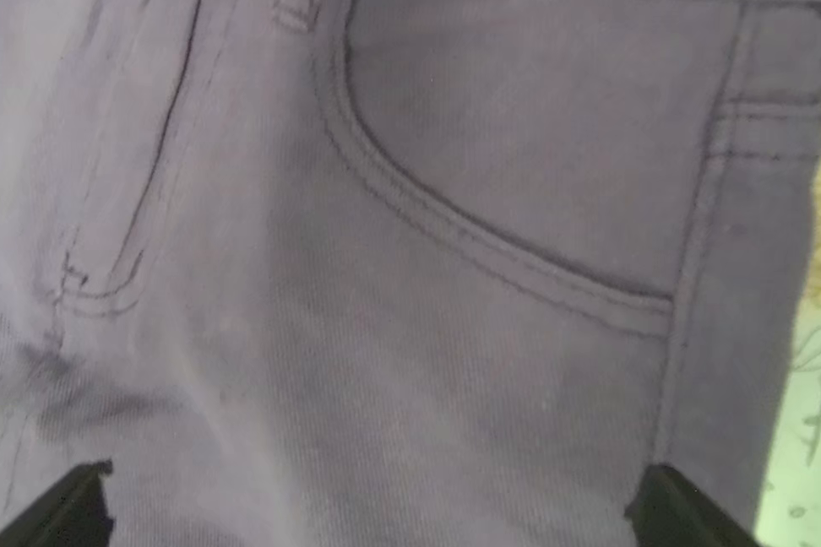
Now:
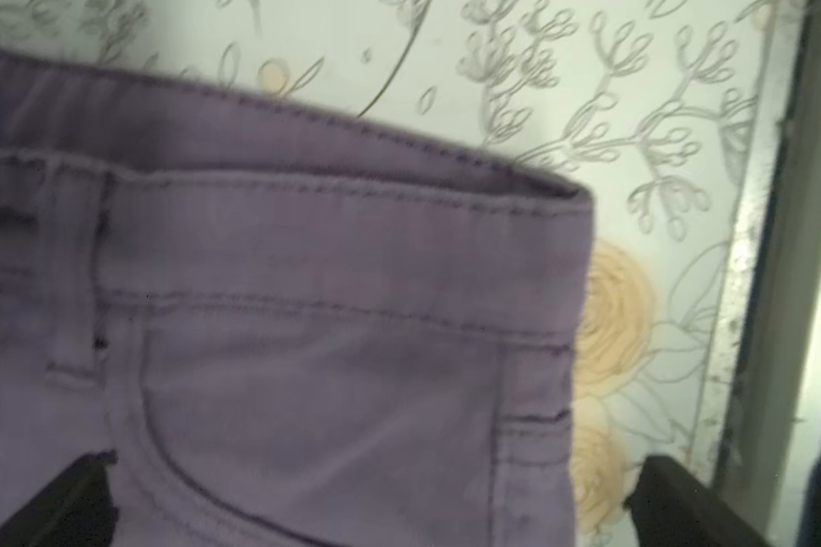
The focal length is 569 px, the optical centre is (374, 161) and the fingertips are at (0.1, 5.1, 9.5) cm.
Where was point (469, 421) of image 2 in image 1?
[683, 105]
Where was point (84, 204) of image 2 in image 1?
out of view
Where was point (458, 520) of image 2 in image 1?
[648, 223]
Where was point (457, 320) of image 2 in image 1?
out of view
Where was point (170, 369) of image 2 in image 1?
[372, 24]
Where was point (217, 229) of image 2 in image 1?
out of view
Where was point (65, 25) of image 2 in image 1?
out of view
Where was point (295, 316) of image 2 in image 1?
out of view
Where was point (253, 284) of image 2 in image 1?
out of view
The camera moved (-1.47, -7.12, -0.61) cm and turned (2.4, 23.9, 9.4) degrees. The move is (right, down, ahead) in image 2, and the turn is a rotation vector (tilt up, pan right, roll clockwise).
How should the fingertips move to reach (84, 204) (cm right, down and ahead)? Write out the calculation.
Match in image 1: out of view, so can't triangulate
Depth by eye ≈ 14.5 cm
Right of the camera = (x - centre x) × depth / focal length = (84 - 374) × 14.5 / 569 = -7.4 cm
Down from the camera = (y - centre y) × depth / focal length = (204 - 161) × 14.5 / 569 = 1.1 cm
From the fingertips = (right, down, depth) - fingertips = (-7.4, 1.1, 14.5) - (0.1, 5.1, 9.5) = (-7.5, -4.0, 5.0) cm
Between the fingers? no
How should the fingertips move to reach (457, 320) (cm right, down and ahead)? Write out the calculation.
Match in image 1: out of view, so can't triangulate
Depth by eye ≈ 14.2 cm
Right of the camera ≈ 2.1 cm
Down from the camera ≈ 3.7 cm
From the fingertips = (right, down, depth) - fingertips = (2.1, 3.7, 14.2) - (0.1, 5.1, 9.5) = (2.0, -1.4, 4.7) cm
Between the fingers? no
